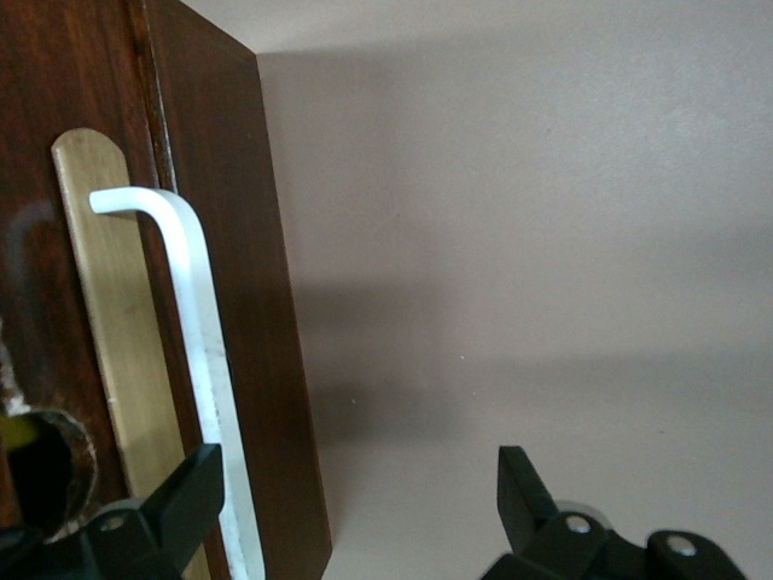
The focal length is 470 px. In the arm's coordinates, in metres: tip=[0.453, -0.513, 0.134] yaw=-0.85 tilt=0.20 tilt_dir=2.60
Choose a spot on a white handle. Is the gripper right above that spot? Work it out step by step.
White handle: pixel (198, 364)
Where the gripper would land: (416, 359)
Error right in the image ≈ -0.052 m
Error up in the image ≈ 0.041 m
Image right, in the arm's axes = (cos(yaw), sin(yaw)) = (cos(-0.85), sin(-0.85)) = (0.660, -0.751)
Image up, in the arm's axes = (-sin(yaw), cos(yaw)) = (0.751, 0.660)
Move = error right × image right + error up × image up = -0.052 × (0.660, -0.751) + 0.041 × (0.751, 0.660) = (-0.004, 0.066) m
New position = tip + move = (0.453, -0.513) + (-0.004, 0.066) = (0.449, -0.447) m
Distance to move = √((-0.004)² + 0.066²) = 0.066 m
Lined up (within 0.02 m)? 0.066 ≥ 0.02, so no
